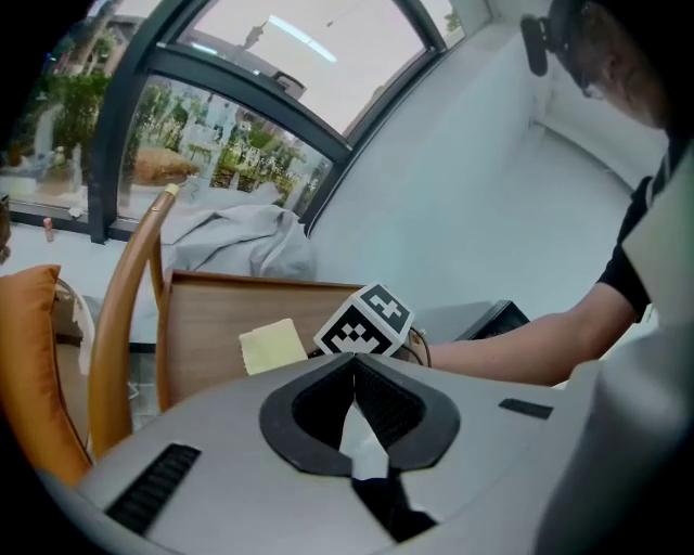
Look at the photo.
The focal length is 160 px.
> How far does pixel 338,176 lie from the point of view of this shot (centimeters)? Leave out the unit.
67.3
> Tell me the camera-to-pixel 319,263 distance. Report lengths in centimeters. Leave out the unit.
76.1
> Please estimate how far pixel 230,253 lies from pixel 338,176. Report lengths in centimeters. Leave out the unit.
54.8
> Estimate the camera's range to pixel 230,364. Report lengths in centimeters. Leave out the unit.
18.9
